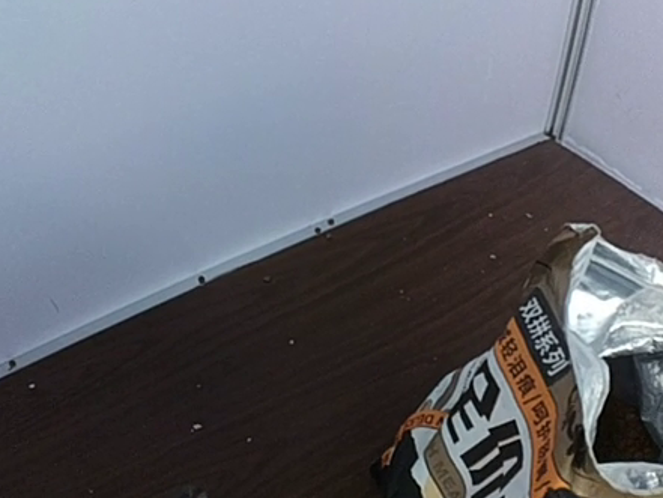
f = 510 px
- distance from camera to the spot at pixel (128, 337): 55.2 cm
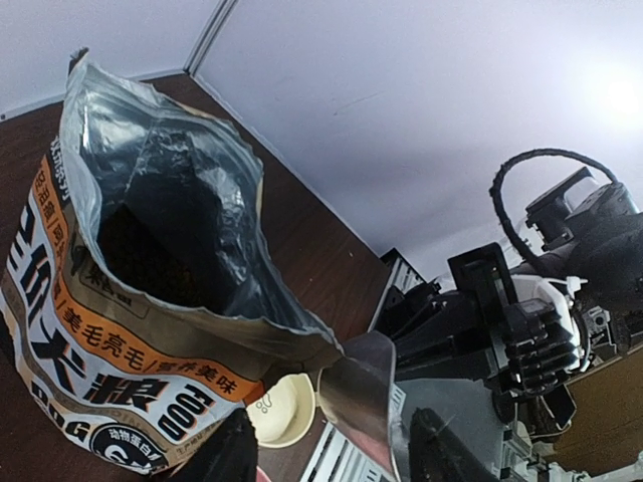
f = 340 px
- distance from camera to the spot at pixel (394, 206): 77.4 cm
